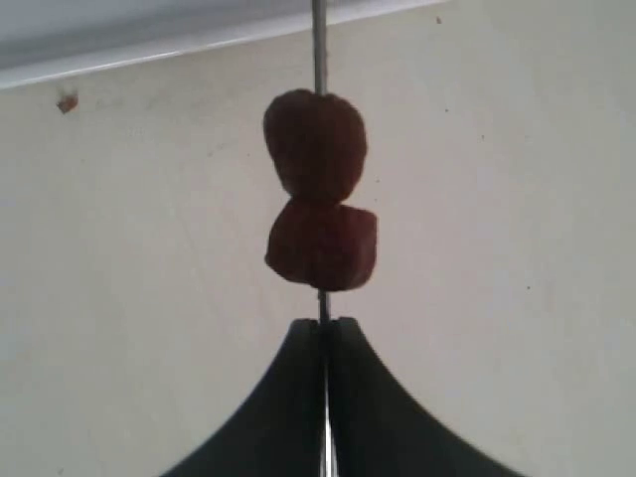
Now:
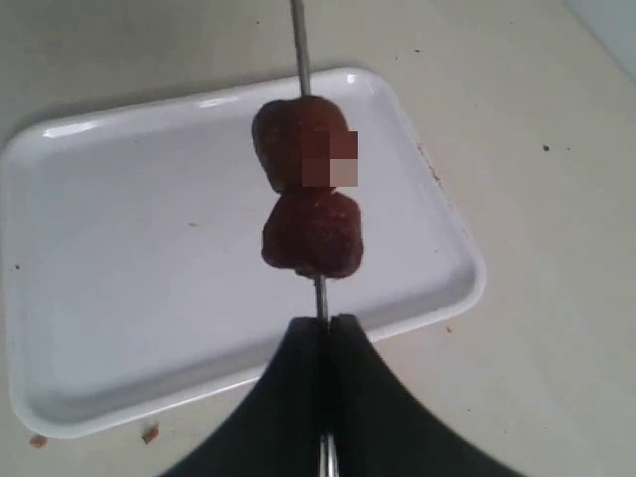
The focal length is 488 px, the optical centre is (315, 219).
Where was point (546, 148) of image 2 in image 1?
out of view
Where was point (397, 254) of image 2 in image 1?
out of view
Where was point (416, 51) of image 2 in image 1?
out of view
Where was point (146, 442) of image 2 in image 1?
[63, 111]
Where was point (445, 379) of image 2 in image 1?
[425, 78]
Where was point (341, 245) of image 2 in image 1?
moved
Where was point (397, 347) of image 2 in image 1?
[374, 37]
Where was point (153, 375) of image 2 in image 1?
[65, 33]
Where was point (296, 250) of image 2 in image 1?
moved
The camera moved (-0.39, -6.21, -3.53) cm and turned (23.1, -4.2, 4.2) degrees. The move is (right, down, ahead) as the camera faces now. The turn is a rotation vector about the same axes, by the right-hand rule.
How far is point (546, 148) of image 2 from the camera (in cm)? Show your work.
In image 1: out of view, so can't triangulate
Depth by eye ≈ 35.0 cm
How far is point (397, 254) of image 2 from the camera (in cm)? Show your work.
In image 1: out of view, so can't triangulate
Depth by eye ≈ 29.6 cm
